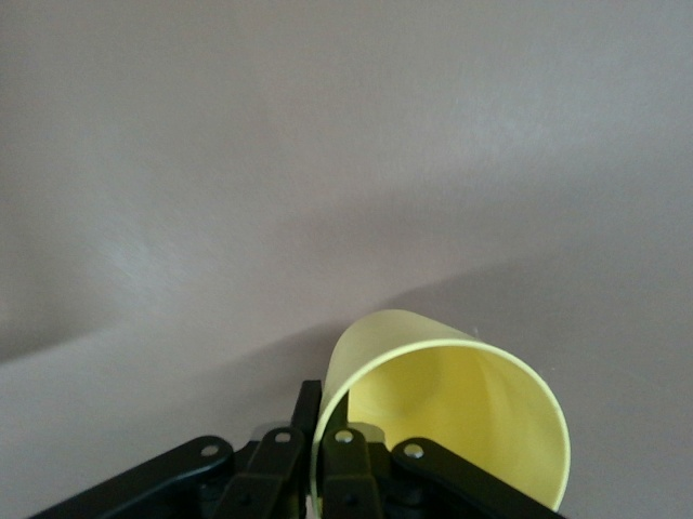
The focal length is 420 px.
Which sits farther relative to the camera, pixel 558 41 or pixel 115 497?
pixel 558 41

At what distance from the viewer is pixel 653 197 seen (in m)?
0.246

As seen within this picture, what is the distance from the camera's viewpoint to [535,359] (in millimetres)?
244

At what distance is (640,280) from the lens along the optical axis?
24.8 centimetres

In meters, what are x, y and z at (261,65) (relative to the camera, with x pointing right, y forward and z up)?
(-0.046, 0.219, 0.104)

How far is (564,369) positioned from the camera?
0.246m

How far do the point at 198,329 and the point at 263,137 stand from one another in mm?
107

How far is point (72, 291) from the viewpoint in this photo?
0.703ft

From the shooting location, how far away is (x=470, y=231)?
0.772 ft

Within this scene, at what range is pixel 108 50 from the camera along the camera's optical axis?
8.28 inches

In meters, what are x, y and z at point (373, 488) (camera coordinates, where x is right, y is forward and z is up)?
(0.005, 0.090, -0.048)

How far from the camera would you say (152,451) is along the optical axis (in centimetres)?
22.2

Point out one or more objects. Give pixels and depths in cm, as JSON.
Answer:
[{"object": "cup", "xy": [456, 410], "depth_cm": 19.1}]

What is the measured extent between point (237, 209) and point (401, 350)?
0.135 metres

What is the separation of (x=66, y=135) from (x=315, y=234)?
135 millimetres

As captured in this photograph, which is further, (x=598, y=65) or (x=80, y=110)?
(x=598, y=65)

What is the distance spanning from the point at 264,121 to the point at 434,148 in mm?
93

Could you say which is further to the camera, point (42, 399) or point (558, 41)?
point (558, 41)
